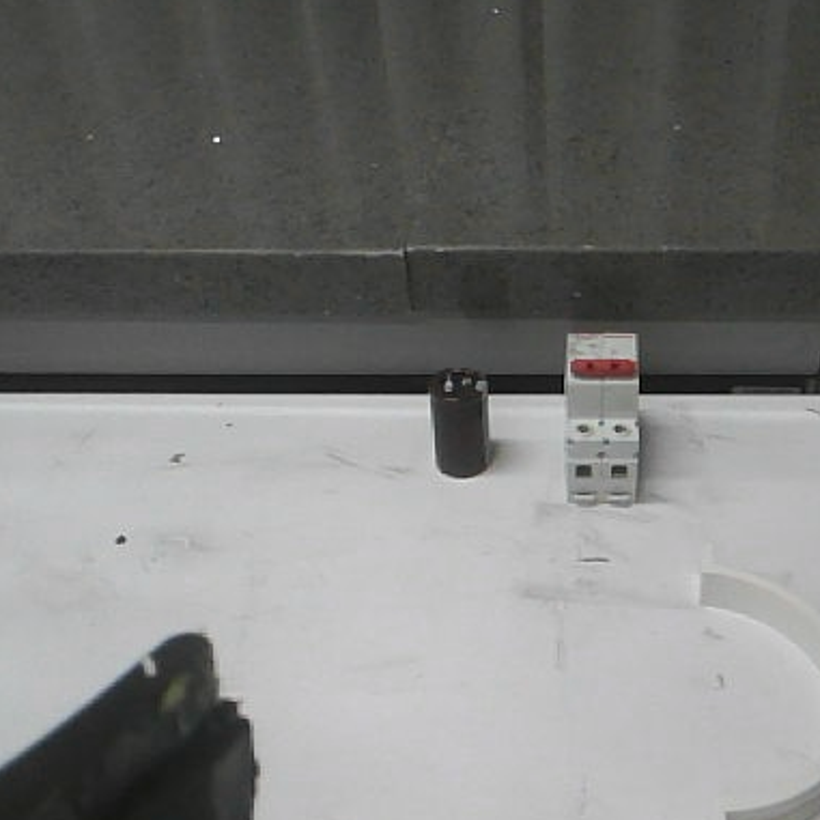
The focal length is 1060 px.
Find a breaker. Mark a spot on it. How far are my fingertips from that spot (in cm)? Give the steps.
Where the fingertips would meet: pixel (549, 702), depth ≈ 11.7 cm
Breaker: pixel (603, 360), depth ≈ 50.7 cm
Ahead = object depth - fingertip depth = 50.7 - 11.7 = 39.0 cm
Right of the fingertips ≈ 3.6 cm
Down from the fingertips ≈ -5.7 cm
Total distance = √(ahead² + right² + down²) = √(39.0² + 3.6² + (-5.7)²) = 39.6 cm
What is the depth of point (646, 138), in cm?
66.2
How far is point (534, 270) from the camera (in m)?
0.557
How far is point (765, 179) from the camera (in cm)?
60.8
